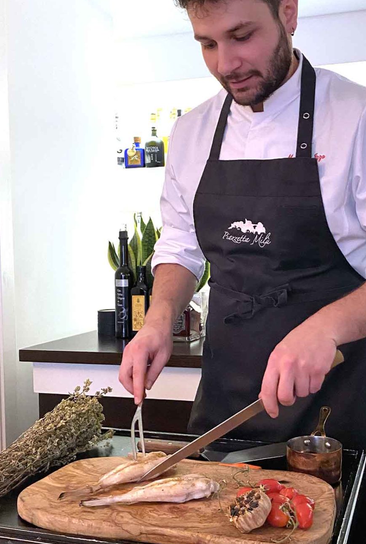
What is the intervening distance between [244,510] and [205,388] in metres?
0.68

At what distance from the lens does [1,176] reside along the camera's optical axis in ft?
9.36

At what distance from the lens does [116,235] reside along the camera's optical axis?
159 inches

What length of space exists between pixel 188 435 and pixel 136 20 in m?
2.92

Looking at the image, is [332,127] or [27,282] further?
[27,282]

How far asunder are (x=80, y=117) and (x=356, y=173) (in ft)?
7.98

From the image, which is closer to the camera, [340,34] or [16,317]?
[16,317]

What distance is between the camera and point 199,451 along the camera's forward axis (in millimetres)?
1355

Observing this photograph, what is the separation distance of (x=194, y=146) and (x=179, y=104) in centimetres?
253

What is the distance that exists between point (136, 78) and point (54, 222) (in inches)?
45.3

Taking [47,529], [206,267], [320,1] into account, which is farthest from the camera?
[320,1]

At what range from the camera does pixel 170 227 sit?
5.86 feet

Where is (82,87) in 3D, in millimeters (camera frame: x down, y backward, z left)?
(-971, -3656, 525)

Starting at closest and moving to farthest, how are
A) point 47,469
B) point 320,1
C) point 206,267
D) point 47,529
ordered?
1. point 47,529
2. point 47,469
3. point 206,267
4. point 320,1

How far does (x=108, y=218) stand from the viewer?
13.0ft

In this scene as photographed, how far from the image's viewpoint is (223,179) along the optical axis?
5.29 feet

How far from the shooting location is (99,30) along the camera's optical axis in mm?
3805

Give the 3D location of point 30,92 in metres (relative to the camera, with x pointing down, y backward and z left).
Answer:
(-0.80, -3.12, 0.68)

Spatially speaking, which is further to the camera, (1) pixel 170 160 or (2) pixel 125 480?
(1) pixel 170 160

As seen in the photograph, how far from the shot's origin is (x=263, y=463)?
4.25 ft

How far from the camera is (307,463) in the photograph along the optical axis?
3.83 feet

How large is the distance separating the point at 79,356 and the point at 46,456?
3.56ft

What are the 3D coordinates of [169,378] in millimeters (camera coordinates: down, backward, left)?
(345, -2272, 43)
